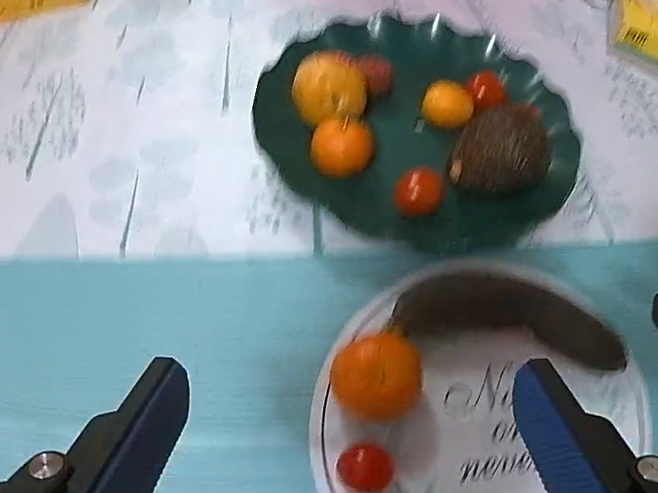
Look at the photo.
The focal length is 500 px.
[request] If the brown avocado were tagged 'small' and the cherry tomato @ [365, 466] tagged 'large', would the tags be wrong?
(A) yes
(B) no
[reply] (A) yes
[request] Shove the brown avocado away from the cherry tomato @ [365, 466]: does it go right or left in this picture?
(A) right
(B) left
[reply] (A) right
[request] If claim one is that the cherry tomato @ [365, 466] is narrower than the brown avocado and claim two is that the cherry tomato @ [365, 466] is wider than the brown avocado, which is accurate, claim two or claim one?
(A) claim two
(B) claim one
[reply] (B) claim one
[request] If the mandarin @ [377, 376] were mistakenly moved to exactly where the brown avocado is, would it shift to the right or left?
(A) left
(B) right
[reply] (B) right
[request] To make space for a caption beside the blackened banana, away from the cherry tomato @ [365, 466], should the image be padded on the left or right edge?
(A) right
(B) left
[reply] (A) right
